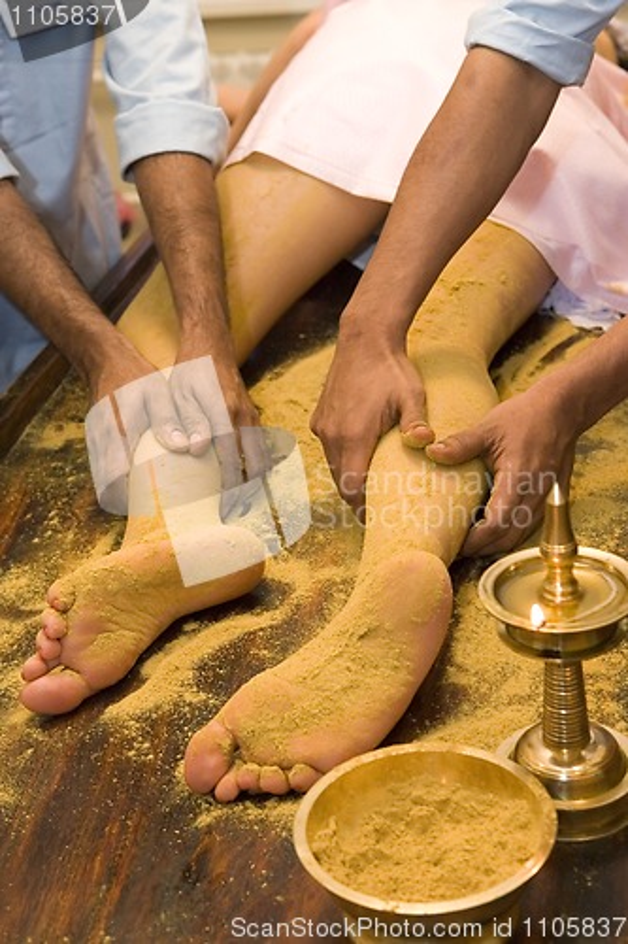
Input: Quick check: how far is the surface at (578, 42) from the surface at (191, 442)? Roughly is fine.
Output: 0.5 m.
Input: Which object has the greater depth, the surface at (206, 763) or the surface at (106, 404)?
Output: The surface at (106, 404).
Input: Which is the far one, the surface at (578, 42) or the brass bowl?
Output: The surface at (578, 42).
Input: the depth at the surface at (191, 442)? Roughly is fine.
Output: 1.8 m.
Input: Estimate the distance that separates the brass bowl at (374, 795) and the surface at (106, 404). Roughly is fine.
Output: 0.6 m.
